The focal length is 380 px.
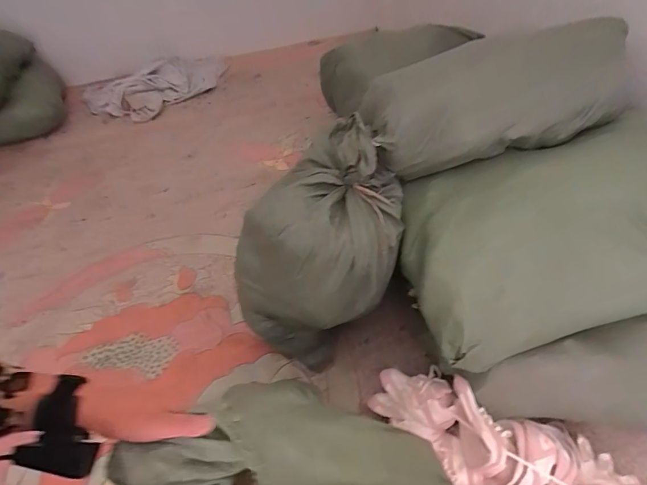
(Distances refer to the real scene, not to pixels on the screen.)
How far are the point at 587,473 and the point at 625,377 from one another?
25.9cm

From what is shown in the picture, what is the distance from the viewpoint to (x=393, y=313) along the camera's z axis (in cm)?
138.7

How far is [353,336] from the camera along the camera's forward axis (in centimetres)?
136.4

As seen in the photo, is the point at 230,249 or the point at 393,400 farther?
the point at 230,249

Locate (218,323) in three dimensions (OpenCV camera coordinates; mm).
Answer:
(-405, 315, 1467)

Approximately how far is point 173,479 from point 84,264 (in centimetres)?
164.2

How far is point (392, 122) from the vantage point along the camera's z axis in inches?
41.22

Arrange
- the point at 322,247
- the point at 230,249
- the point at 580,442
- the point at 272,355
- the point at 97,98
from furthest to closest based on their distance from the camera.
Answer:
1. the point at 97,98
2. the point at 230,249
3. the point at 272,355
4. the point at 580,442
5. the point at 322,247

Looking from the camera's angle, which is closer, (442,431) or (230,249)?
(442,431)

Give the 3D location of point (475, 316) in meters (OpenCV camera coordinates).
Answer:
(0.342, 0.165, 0.849)

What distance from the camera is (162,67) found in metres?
2.227

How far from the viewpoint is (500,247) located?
96.7cm

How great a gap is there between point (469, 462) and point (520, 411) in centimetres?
19.9

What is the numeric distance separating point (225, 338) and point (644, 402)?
1.271 metres

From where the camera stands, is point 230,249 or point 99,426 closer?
point 99,426

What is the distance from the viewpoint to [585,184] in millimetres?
957

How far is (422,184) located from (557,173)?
35.0 cm

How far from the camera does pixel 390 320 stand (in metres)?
1.389

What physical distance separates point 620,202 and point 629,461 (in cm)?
73.7

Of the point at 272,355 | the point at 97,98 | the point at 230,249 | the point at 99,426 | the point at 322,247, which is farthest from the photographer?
the point at 97,98

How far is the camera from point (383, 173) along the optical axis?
1.067 meters

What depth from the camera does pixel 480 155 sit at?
3.572 ft

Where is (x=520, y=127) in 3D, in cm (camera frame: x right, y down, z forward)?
(54.3, -31.7, 104.4)
